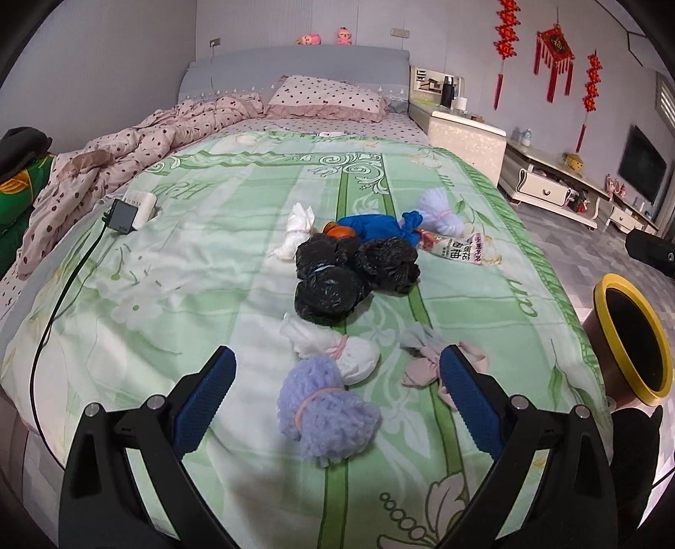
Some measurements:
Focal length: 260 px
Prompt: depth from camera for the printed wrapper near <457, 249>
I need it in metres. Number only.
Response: 0.320

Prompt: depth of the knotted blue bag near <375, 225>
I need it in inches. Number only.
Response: 13.9

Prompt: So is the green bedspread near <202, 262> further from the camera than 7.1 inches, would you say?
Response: yep

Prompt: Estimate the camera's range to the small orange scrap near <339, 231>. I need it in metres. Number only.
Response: 0.336

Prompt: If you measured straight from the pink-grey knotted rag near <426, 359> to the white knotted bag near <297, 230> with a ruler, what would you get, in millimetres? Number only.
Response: 223

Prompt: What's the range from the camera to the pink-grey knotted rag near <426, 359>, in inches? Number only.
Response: 7.7

